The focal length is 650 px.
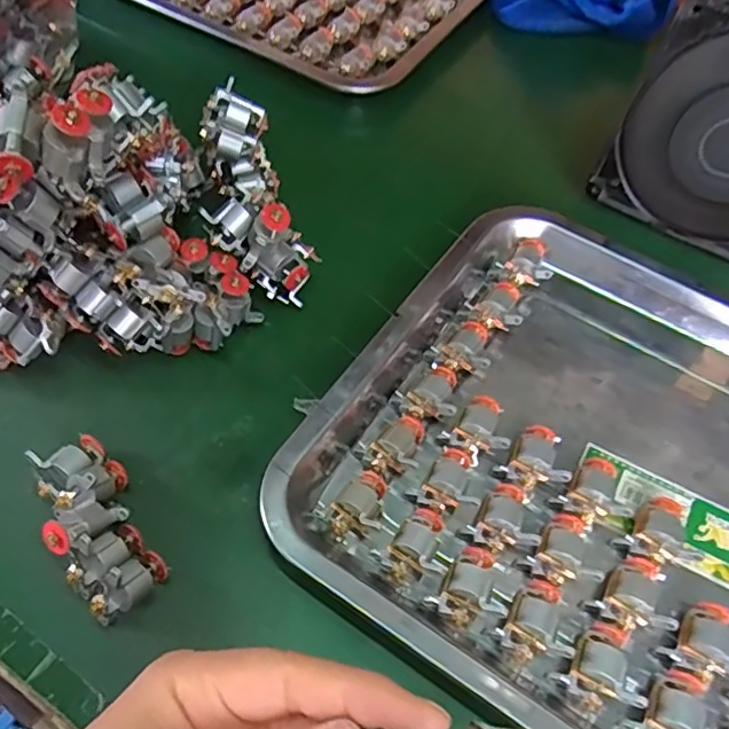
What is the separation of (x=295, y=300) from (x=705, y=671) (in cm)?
25.3

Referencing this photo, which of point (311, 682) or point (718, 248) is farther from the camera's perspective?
point (718, 248)

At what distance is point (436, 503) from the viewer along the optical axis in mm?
291

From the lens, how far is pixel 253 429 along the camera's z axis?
1.044 feet

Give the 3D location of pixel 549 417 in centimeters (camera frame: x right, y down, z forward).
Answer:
(9.2, 2.9, 34.3)

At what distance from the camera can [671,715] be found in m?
0.249

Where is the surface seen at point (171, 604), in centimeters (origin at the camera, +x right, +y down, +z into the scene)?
(-8.3, 10.3, 26.3)

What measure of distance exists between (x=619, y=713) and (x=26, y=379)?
12.17 inches

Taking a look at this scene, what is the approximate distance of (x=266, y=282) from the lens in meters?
0.358

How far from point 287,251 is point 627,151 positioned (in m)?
0.215

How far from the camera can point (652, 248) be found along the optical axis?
0.450 meters

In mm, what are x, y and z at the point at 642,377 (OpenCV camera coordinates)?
(144, 9, 361)

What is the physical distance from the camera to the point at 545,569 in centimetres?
28.3

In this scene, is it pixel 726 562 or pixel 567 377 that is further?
pixel 567 377

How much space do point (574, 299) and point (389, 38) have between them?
0.827 feet

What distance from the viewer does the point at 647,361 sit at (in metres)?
0.369

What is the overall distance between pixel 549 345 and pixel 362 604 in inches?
7.04

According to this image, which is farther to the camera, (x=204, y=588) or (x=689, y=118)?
(x=689, y=118)

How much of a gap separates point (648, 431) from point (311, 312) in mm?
183

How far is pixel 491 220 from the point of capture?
1.279 feet

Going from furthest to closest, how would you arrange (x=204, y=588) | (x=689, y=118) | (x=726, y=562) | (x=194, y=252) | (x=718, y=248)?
(x=718, y=248), (x=689, y=118), (x=194, y=252), (x=726, y=562), (x=204, y=588)

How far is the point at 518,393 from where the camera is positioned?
1.140 feet

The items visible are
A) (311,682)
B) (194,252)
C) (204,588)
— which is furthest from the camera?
(194,252)
